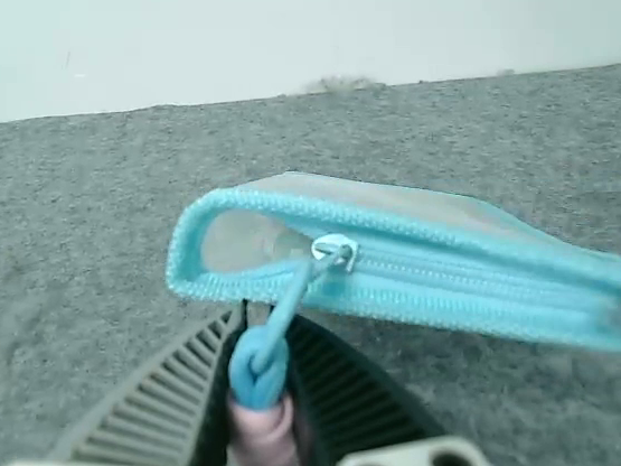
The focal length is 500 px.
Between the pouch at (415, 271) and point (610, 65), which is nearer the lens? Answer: From the camera's viewpoint, the closer of point (610, 65) and the pouch at (415, 271) is the pouch at (415, 271).
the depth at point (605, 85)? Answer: Seen from the camera, point (605, 85) lies at a depth of 429 mm.
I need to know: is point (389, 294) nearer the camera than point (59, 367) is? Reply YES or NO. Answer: YES
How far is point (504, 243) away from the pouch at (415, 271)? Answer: The Euclidean distance from point (504, 243) to the pouch at (415, 271) measures 22 mm.
